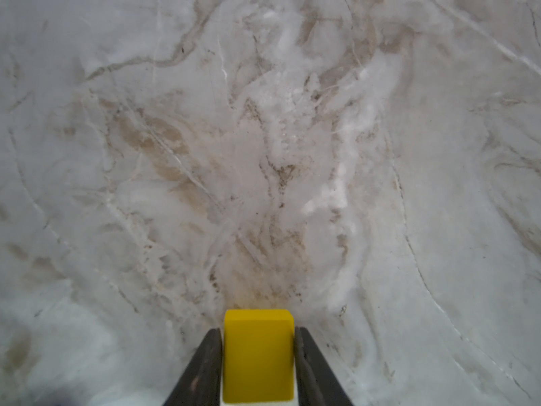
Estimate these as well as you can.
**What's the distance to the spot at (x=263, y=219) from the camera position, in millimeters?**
116

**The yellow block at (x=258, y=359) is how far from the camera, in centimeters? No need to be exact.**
8

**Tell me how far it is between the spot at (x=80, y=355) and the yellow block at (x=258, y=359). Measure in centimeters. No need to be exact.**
8

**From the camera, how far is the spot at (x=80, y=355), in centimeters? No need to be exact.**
9

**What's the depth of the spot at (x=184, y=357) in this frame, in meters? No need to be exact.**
0.10

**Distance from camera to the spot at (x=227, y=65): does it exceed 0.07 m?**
Yes.

